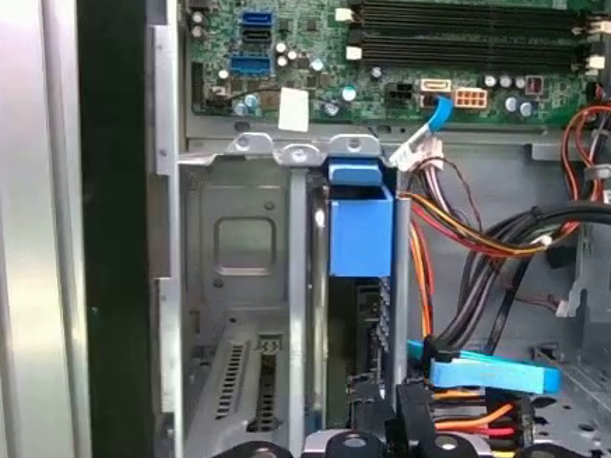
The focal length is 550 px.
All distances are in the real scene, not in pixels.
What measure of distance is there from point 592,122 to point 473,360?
8.48 inches

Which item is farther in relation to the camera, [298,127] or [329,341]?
[298,127]

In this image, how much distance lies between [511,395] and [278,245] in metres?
0.192

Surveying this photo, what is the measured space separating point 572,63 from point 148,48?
0.260 m

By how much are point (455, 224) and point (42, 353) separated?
26.5 cm

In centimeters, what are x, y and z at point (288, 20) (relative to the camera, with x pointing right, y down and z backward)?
(-1.0, -12.0, -31.3)

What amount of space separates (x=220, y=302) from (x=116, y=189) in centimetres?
19.4

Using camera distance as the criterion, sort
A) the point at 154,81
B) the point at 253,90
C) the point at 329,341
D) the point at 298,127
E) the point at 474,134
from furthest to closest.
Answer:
the point at 474,134 > the point at 253,90 > the point at 298,127 > the point at 329,341 > the point at 154,81

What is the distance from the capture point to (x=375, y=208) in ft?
0.618

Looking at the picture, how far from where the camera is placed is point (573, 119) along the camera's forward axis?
311 mm

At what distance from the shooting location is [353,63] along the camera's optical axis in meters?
0.317

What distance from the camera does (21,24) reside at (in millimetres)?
328

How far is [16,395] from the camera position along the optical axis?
363mm

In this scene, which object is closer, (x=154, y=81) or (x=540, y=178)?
(x=154, y=81)

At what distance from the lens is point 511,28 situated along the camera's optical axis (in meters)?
0.313

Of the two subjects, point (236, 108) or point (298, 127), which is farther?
point (236, 108)

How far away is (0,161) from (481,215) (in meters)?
0.296

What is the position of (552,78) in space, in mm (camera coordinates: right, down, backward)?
(152, -92, -324)

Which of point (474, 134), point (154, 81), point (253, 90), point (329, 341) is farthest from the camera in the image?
point (474, 134)

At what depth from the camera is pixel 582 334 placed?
0.363 meters

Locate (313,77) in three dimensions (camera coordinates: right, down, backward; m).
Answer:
(0.005, -0.088, -0.317)

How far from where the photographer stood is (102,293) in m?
0.172

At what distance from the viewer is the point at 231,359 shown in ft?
1.034
